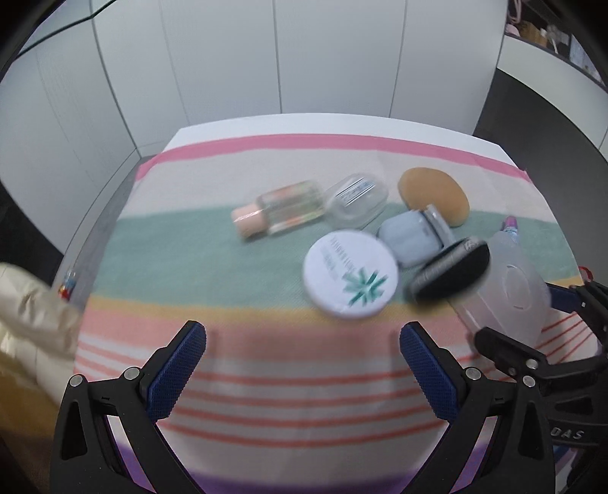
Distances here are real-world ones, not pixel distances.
Measure how far the spot at pixel (x=328, y=325) and the spot at pixel (x=227, y=222) are from each other. 0.106 m
Which one is less deep in the scene, the spot at pixel (x=318, y=64) or the spot at pixel (x=257, y=127)? The spot at pixel (x=257, y=127)
how far away is the spot at pixel (x=328, y=325) from the camera in this shot 0.130 m
